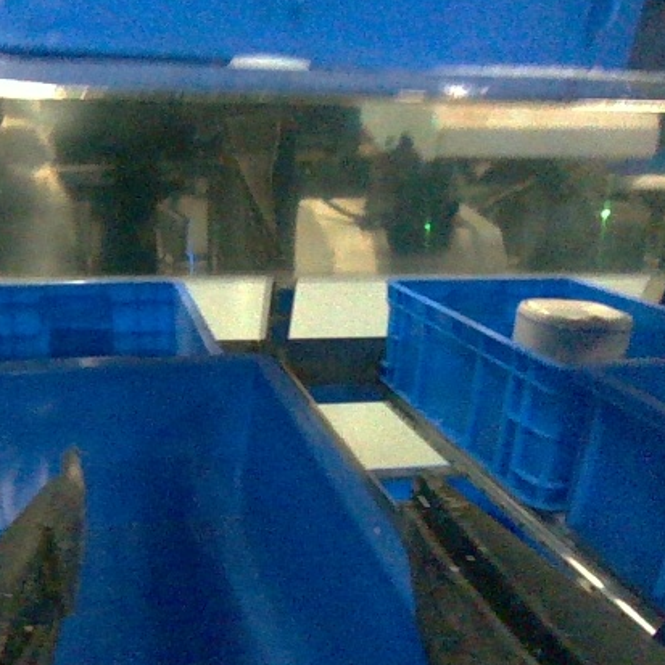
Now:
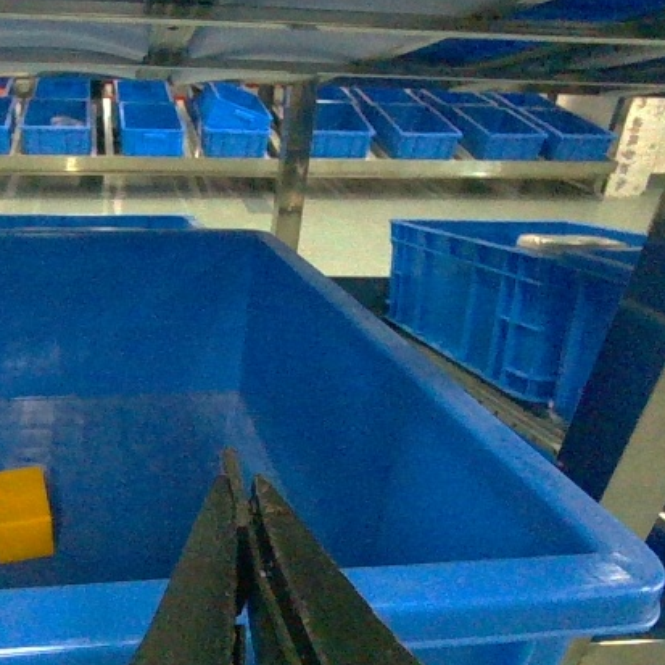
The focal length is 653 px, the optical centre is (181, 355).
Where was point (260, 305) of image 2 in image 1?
[260, 442]
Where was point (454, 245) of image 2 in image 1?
[457, 326]
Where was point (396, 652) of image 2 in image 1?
on the gripper
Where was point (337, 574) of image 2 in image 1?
on the gripper
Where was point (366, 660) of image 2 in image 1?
on the gripper
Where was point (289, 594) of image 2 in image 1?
on the gripper
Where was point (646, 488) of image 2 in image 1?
out of view
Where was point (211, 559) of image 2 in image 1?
on the gripper
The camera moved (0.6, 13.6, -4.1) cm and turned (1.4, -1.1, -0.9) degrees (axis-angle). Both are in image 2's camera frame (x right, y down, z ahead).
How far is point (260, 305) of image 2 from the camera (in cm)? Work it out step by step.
Same point in image 1: (260, 442)
Lens distortion: small
With the camera's turn undone = (260, 442) rotated by (-1.4, 1.1, 0.9) degrees = (272, 460)
Shift in y = 460 − 305 = 155 px
Pixels from centre = 460 − 355 = 105 px
Depth = (focal length × move down − pixels from centre × move ahead) ÷ shift = (653 × 13.6 − 105 × (-4.1)) ÷ 155 = (8880.8 − (-430.5)) ÷ 155 = 9311.3 ÷ 155 = 60.1 cm
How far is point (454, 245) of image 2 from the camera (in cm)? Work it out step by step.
Same point in image 1: (457, 326)
Lens distortion: small
With the camera's turn undone = (457, 326) rotated by (-1.4, 1.1, 0.9) degrees = (472, 346)
Shift in y = 346 − 245 = 101 px
Pixels from centre = 346 − 355 = -9 px
Depth = (focal length × move down − pixels from centre × move ahead) ÷ shift = (653 × 13.6 − (-9) × (-4.1)) ÷ 101 = (8880.8 − 36.9) ÷ 101 = 8843.9 ÷ 101 = 87.6 cm
